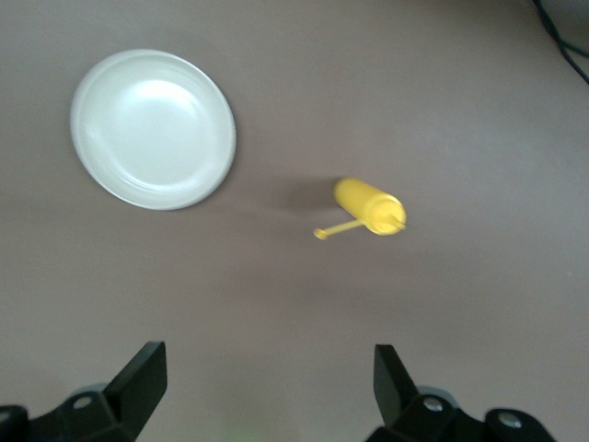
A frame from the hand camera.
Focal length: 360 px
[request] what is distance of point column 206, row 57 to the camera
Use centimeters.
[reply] 46.6
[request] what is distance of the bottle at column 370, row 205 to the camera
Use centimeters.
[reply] 41.2
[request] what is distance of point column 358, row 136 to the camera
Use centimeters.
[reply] 52.5
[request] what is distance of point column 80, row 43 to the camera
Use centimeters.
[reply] 43.9
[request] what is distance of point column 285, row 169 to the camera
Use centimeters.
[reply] 52.2
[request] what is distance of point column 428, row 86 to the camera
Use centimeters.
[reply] 52.0
